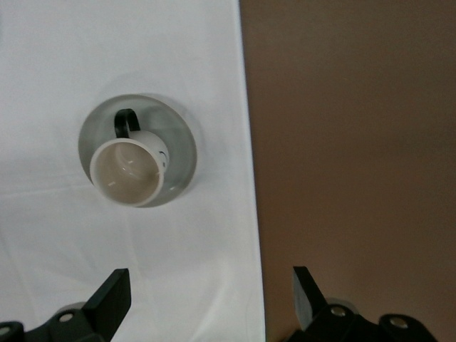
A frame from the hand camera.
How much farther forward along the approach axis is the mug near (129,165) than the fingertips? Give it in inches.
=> 11.7 inches
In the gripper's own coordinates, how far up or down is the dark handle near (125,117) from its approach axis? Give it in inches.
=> up: 4.2 inches
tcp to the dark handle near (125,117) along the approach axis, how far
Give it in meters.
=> 0.207 meters
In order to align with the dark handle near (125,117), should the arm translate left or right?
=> left
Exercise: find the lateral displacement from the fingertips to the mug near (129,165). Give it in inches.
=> left: 6.0 inches
